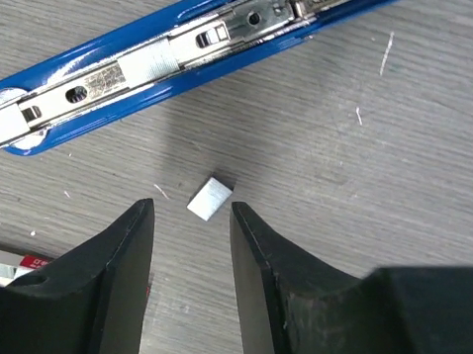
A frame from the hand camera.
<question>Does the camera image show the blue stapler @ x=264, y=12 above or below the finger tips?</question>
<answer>Above.</answer>
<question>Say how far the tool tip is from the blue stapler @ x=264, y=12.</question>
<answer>7.5 centimetres.</answer>
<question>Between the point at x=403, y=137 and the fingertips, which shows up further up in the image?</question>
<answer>The point at x=403, y=137.</answer>
